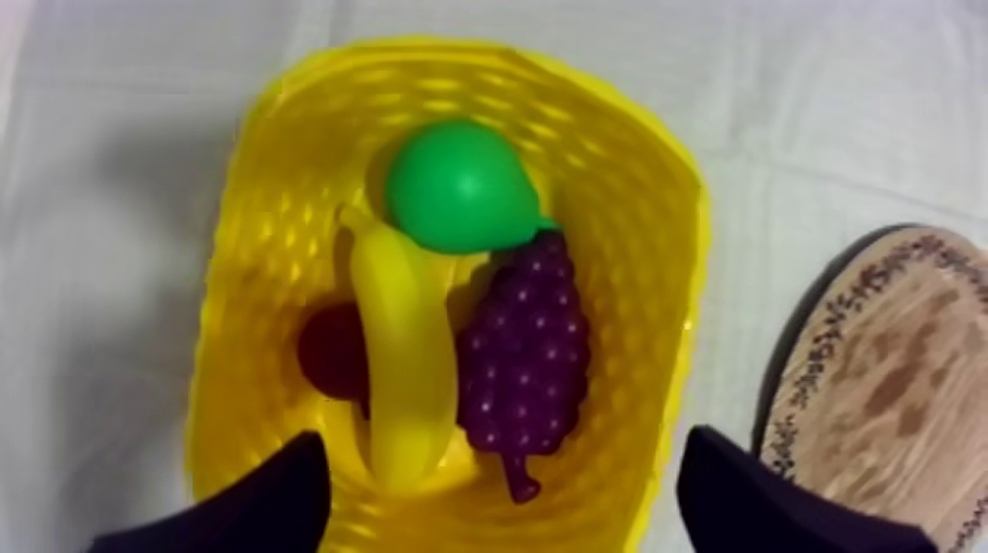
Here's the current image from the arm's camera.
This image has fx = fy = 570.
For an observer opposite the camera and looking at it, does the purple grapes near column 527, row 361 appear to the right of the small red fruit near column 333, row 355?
No.
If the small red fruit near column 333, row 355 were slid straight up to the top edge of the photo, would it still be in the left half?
Yes.
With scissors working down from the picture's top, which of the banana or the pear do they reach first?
The pear.
